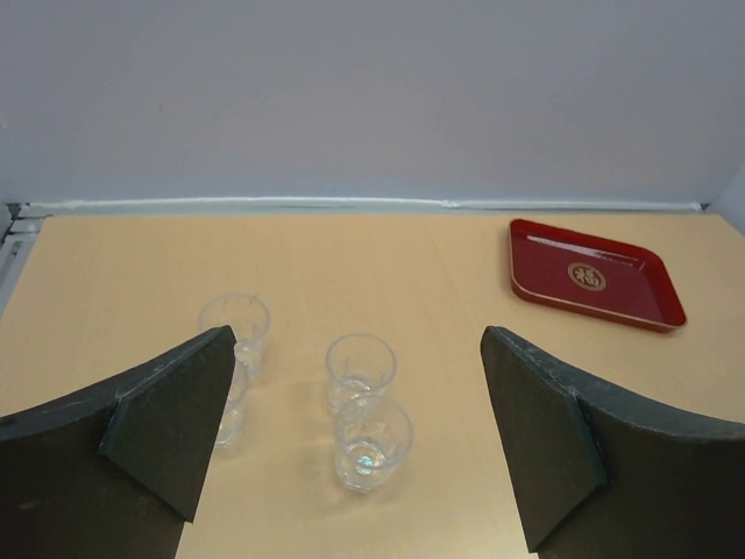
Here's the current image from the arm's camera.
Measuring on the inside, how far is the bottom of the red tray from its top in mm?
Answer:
14
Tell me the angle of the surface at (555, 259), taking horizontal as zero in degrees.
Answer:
1
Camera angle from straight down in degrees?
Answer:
46
